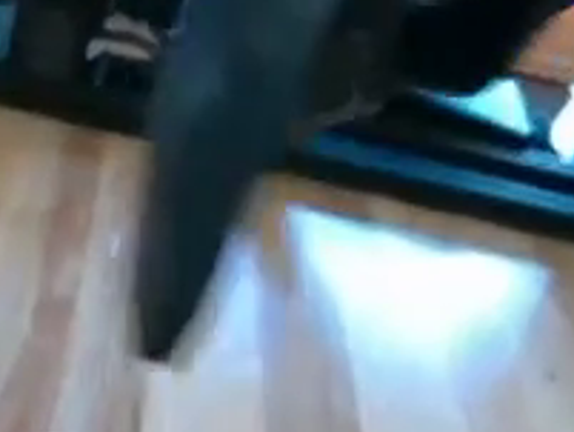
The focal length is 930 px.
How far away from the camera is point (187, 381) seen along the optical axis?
1.326 ft

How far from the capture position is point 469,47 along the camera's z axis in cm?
16.6

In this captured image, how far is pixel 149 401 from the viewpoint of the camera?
0.385m

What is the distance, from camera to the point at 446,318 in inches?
20.55

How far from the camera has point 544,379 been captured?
50.3 centimetres

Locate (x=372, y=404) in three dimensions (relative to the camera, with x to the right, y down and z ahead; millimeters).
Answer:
(37, 87, 435)

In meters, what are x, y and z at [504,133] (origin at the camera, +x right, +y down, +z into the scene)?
(0.143, -0.054, 0.694)

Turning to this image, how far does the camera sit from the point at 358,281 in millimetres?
524

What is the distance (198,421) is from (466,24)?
260 mm

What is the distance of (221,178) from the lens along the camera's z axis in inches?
3.72

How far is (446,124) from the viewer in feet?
2.278

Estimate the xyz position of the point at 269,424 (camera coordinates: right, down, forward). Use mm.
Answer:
(-8, 90, 399)

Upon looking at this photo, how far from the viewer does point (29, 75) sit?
55.3cm
